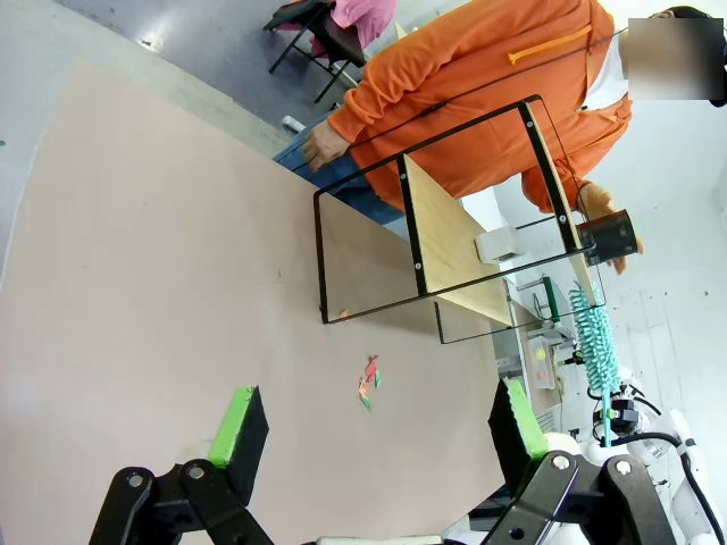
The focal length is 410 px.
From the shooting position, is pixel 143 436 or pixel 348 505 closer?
pixel 143 436

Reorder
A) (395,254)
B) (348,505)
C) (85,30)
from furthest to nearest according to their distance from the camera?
(85,30)
(395,254)
(348,505)

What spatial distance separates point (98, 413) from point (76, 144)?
25.5cm

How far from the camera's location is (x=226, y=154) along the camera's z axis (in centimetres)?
49.2

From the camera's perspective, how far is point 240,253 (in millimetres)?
470

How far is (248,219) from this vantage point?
0.499 meters

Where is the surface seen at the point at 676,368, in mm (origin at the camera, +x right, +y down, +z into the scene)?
(2841, 700, 3045)

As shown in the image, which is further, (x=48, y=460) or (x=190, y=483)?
(x=48, y=460)

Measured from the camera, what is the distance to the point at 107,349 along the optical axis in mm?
300

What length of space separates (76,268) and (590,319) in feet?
3.010

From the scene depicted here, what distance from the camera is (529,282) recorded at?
2752 mm

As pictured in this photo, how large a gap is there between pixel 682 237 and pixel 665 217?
27.2cm

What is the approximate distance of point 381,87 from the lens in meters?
0.667

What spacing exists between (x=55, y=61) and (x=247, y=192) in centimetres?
122.9

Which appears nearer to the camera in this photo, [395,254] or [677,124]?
[395,254]

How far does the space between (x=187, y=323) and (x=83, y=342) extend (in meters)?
0.115

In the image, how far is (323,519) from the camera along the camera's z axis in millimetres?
444

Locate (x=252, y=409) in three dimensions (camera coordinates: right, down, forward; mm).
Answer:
(-39, 38, 127)

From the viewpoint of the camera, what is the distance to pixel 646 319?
3315mm

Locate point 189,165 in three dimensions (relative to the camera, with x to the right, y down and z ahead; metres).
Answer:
(-0.214, -0.150, 0.433)

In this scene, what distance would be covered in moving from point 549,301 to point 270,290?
2334 millimetres

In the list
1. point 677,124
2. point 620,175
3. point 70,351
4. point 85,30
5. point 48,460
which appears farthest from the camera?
point 620,175

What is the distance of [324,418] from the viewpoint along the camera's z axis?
1.665ft
